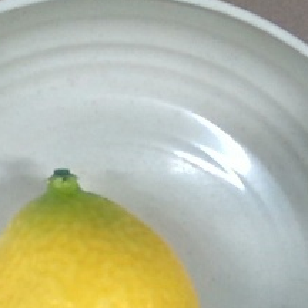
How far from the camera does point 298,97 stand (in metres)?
0.166

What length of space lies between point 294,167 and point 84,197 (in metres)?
0.067

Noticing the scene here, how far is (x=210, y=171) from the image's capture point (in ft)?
0.569

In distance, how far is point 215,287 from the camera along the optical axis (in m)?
0.178

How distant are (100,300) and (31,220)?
0.030 meters

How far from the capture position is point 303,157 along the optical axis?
173 mm

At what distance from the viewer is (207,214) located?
17.5 cm

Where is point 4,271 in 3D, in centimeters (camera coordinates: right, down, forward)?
(-3.6, 2.8, 13.2)

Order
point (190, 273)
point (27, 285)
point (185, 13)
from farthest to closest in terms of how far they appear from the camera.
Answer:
point (190, 273), point (185, 13), point (27, 285)

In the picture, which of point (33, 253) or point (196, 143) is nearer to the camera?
point (33, 253)

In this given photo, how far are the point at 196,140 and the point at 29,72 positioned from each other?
54mm

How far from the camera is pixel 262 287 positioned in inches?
7.12

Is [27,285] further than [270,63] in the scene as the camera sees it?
No

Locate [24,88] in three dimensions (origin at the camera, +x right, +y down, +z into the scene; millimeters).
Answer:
(-37, -19, 157)

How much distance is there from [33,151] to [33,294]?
0.167ft

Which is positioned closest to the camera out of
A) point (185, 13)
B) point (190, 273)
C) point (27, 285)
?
point (27, 285)

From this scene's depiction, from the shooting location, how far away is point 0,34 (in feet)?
0.484

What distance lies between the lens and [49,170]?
0.541 ft

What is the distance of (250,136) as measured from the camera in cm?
17.2

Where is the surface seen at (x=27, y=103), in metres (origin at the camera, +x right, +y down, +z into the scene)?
(-0.037, -0.015, 0.159)

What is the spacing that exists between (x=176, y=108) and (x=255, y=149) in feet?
0.092

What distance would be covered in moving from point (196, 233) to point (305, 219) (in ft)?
0.116

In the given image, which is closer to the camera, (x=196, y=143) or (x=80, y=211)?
(x=80, y=211)
